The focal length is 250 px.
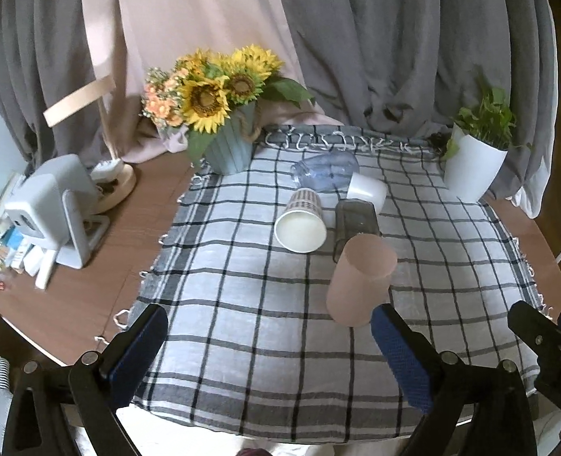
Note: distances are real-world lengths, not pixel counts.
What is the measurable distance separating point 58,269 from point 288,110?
0.667 m

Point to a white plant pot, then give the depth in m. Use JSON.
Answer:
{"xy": [474, 163], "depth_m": 0.391}

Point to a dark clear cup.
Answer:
(355, 220)

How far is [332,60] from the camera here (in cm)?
46.1

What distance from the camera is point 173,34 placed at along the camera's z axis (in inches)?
15.61

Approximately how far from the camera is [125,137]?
614 millimetres

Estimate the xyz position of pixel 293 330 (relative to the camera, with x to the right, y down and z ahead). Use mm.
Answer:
(17, 130, 298)

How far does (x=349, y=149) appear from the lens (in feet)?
1.976

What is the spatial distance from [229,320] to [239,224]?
0.177m

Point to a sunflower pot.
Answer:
[224,123]

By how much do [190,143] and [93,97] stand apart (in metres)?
0.249

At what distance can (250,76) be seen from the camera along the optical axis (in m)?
0.362

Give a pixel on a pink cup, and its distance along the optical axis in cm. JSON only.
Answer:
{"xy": [361, 280], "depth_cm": 23.4}

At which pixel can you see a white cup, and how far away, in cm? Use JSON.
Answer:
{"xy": [367, 191], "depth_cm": 39.8}

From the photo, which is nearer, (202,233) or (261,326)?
(261,326)

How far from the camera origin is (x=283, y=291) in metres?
0.338

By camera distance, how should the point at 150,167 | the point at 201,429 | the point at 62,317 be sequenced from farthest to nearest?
1. the point at 150,167
2. the point at 62,317
3. the point at 201,429

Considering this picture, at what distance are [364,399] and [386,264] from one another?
0.161 m

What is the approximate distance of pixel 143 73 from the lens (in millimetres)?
459

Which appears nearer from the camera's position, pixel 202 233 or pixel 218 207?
pixel 202 233

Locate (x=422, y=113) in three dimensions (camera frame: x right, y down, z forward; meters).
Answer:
(0.346, -0.279, 0.486)

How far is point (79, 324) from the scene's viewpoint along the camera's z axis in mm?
293

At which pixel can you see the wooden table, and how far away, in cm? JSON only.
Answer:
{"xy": [70, 296], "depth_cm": 32.8}
